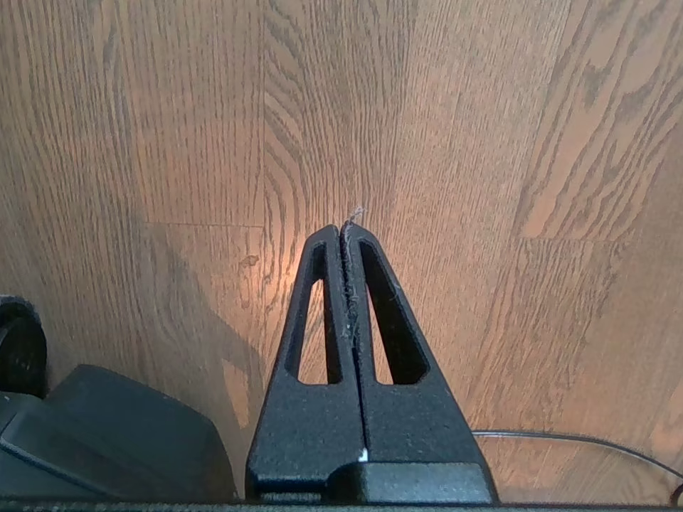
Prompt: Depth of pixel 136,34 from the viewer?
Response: around 37.1 cm

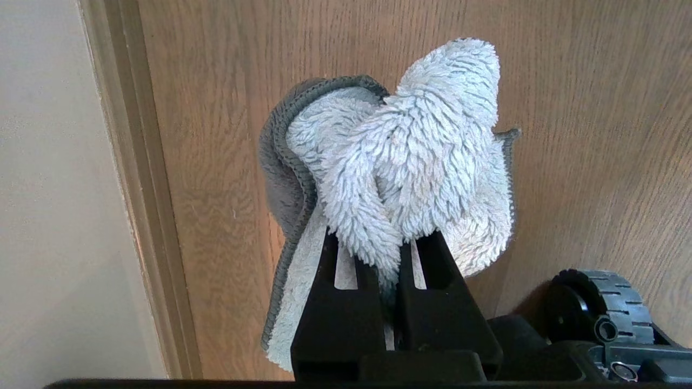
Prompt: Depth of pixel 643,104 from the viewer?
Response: around 42.4 cm

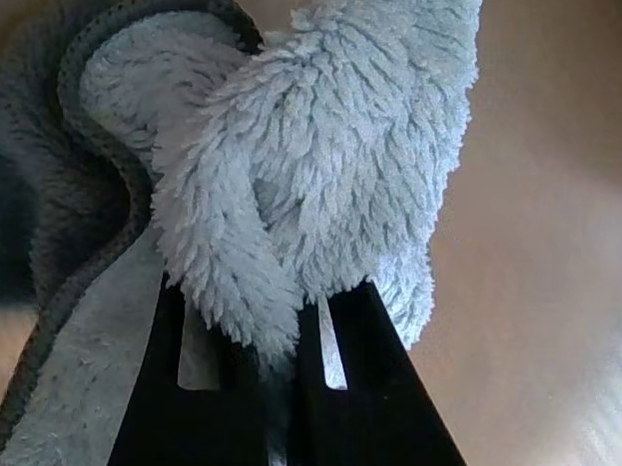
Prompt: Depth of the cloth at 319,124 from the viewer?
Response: around 9.5 cm

